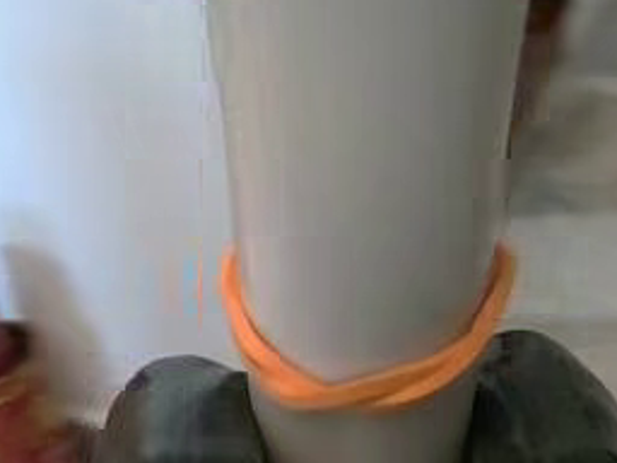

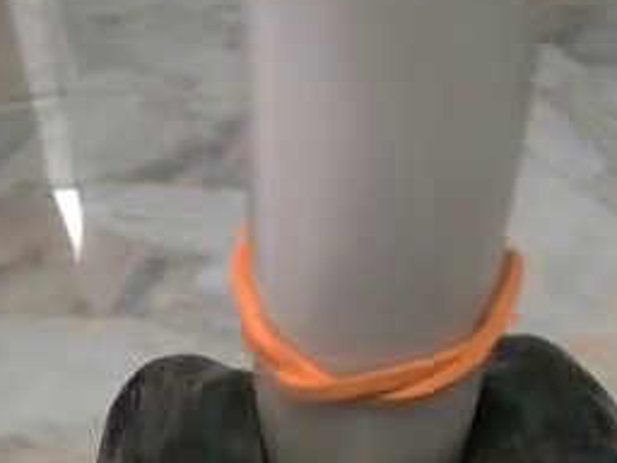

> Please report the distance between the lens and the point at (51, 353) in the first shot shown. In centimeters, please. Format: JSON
{"result_cm": 103.3}
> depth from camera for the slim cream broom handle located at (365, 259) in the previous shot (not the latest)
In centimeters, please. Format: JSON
{"result_cm": 6.8}
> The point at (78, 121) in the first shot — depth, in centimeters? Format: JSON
{"result_cm": 82.5}
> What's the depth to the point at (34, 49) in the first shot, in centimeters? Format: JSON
{"result_cm": 80.9}
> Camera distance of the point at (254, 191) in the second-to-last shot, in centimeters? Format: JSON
{"result_cm": 6.9}
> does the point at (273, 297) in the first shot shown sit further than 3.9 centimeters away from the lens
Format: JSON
{"result": true}
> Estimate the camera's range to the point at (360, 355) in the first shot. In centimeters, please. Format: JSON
{"result_cm": 7.3}
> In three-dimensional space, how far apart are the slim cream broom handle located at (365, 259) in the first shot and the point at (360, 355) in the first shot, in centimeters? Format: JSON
{"result_cm": 0.8}
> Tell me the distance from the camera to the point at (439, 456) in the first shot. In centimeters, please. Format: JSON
{"result_cm": 8.3}
